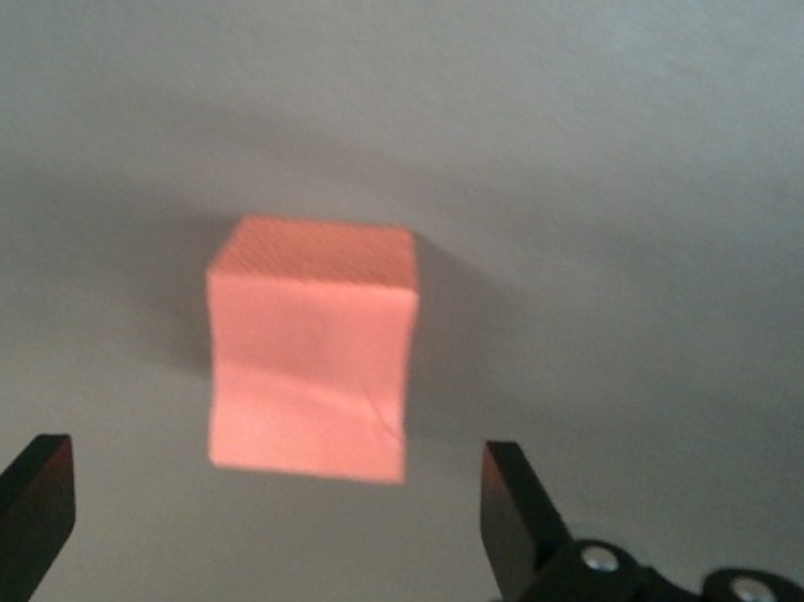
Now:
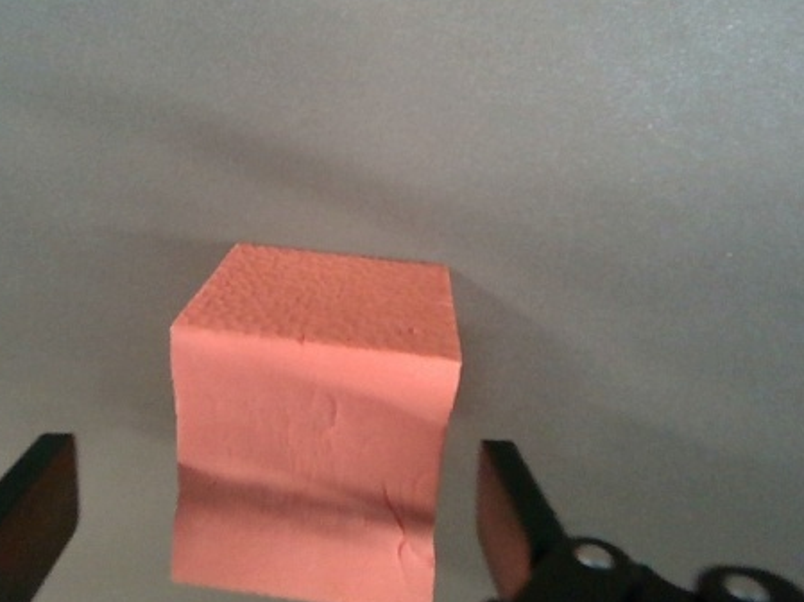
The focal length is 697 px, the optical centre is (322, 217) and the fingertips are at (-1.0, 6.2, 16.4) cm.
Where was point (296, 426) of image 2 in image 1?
[300, 341]
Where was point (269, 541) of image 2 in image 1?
[281, 427]
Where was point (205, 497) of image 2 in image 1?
[234, 395]
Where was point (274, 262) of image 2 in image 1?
[277, 227]
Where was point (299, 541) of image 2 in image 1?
[304, 427]
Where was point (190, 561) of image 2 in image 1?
[222, 445]
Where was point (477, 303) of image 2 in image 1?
[434, 257]
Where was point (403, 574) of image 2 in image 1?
[381, 449]
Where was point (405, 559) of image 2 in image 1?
[382, 438]
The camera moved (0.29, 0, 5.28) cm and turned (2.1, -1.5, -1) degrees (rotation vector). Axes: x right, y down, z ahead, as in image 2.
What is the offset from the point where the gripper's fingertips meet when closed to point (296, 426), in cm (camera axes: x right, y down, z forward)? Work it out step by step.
In image 1: (300, 341)
Lens distortion: small
Without the rotation = (300, 341) rotated by (-2.1, 1.5, 1) degrees = (316, 367)
Parallax in y = 367 - 426 = -59 px
Pixels from centre = 367 - 217 = 150 px
Depth = (focal length × move down - pixels from centre × move ahead) / parallax = (697 × 0 - 150 × 5.28) / (-59) = (0 - 792) / (-59) = -792 / (-59) = 13.4 cm
Right of the camera = (x - centre x) × depth / focal length = (296 - 322) × 13.4 / 697 = -0.5 cm
Down from the camera = (y - centre y) × depth / focal length = (426 - 217) × 13.4 / 697 = 4.0 cm
From the fingertips = (right, down, depth) - fingertips = (-0.5, 4.0, 13.4) - (-1.0, 6.2, 16.4) = (0.5, -2.2, -3.0) cm
Between the fingers? no
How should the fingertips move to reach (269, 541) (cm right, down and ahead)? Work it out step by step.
In image 1: (281, 427)
Lens distortion: small
Without the rotation = (281, 427) rotated by (-2.1, 1.5, 1) degrees = (295, 454)
Parallax in y = 454 - 541 = -87 px
Pixels from centre = 454 - 217 = 237 px
Depth = (focal length × move down - pixels from centre × move ahead) / parallax = (697 × 0 - 237 × 5.28) / (-87) = (0 - 1251.36) / (-87) = -1251.36 / (-87) = 14.4 cm
Right of the camera = (x - centre x) × depth / focal length = (269 - 322) × 14.4 / 697 = -1.1 cm
Down from the camera = (y - centre y) × depth / focal length = (541 - 217) × 14.4 / 697 = 6.7 cm
From the fingertips = (right, down, depth) - fingertips = (-1.1, 6.7, 14.4) - (-1.0, 6.2, 16.4) = (-0.1, 0.5, -2.0) cm
Between the fingers? yes
